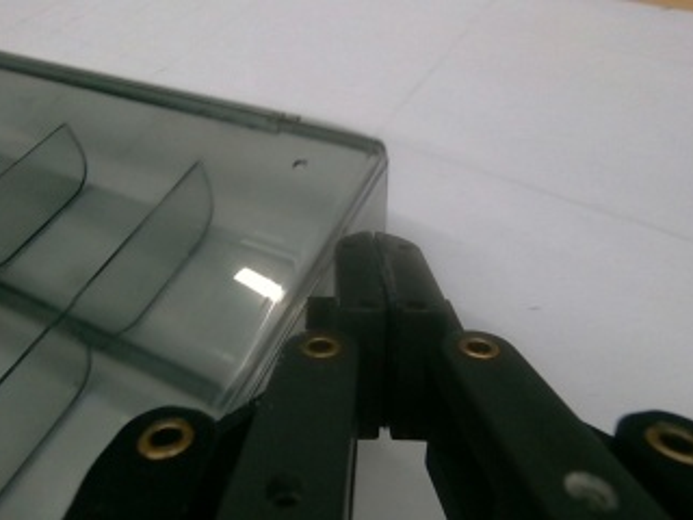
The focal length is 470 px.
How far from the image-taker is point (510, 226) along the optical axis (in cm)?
15.8

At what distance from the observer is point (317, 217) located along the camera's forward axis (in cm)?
15.0

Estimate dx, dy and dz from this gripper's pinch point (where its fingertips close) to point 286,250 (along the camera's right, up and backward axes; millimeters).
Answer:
(-24, 9, -31)

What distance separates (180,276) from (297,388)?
92 millimetres

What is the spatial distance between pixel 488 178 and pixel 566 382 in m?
0.08

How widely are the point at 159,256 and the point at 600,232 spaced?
143mm

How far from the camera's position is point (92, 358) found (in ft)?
0.39

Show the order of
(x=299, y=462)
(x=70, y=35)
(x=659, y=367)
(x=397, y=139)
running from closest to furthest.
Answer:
1. (x=299, y=462)
2. (x=659, y=367)
3. (x=397, y=139)
4. (x=70, y=35)

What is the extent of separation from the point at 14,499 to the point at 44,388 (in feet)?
0.09

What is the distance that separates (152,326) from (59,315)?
0.102ft

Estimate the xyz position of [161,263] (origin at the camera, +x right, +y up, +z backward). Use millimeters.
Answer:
(-59, -1, -147)

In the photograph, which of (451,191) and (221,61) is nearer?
(451,191)

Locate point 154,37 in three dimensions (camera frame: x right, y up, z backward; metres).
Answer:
(-0.104, 0.121, -0.252)

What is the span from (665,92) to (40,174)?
0.840ft

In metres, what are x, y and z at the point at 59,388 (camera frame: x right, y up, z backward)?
(-0.070, -0.032, -0.113)

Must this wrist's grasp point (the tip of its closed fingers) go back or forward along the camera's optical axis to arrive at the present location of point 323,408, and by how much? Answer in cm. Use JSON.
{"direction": "back", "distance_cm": 5.4}

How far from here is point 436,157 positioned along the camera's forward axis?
0.593ft

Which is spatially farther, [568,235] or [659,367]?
[568,235]

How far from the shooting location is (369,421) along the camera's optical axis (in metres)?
0.08

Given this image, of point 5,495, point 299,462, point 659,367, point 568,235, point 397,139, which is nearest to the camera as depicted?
point 299,462

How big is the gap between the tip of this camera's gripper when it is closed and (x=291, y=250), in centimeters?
4.0

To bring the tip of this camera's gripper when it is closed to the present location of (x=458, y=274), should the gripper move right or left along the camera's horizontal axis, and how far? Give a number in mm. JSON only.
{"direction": "right", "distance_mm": 29}

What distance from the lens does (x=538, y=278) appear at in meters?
0.14

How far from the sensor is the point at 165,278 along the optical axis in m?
0.14

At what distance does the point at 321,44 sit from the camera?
0.24 meters

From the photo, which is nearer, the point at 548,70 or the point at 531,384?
the point at 531,384

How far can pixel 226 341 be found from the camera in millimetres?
122
